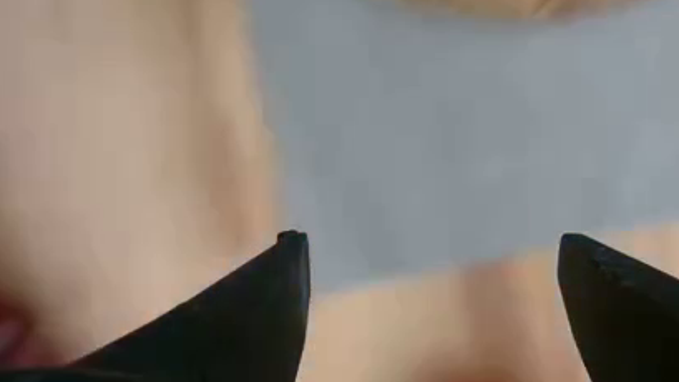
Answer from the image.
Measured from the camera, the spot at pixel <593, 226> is 28.1 centimeters away.
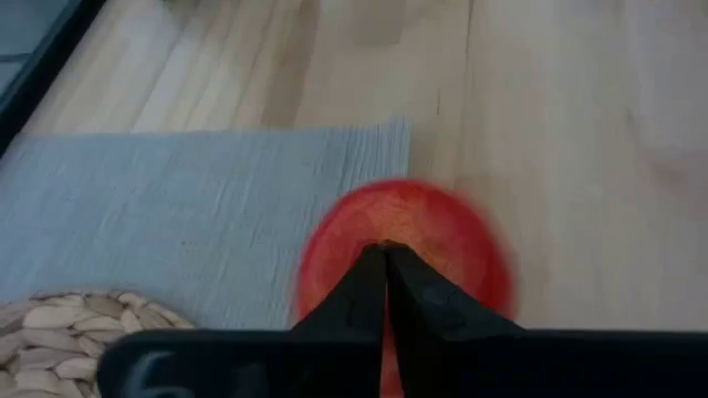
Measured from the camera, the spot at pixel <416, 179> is 20.5 centimeters away.
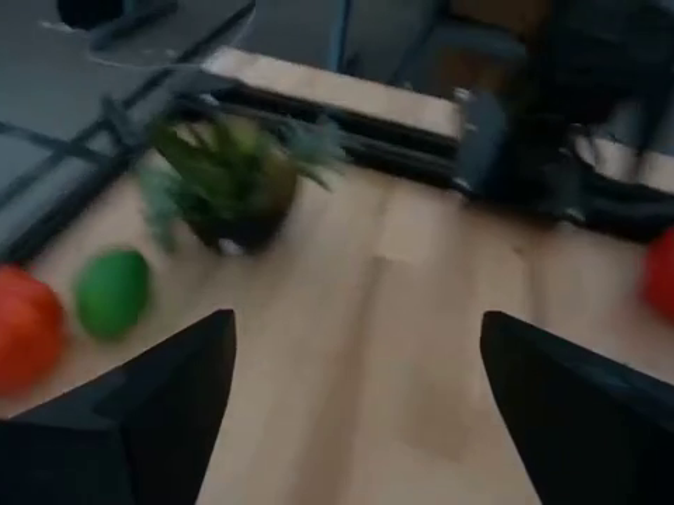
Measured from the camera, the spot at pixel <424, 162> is 46.2 centimeters away.
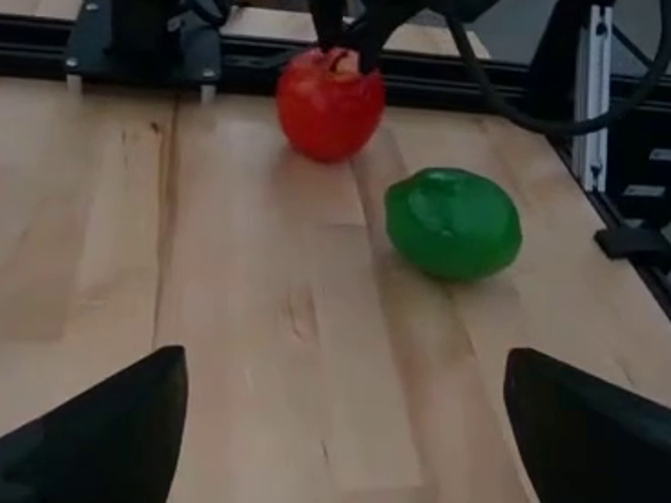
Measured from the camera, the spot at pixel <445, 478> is 28.8 centimeters away.
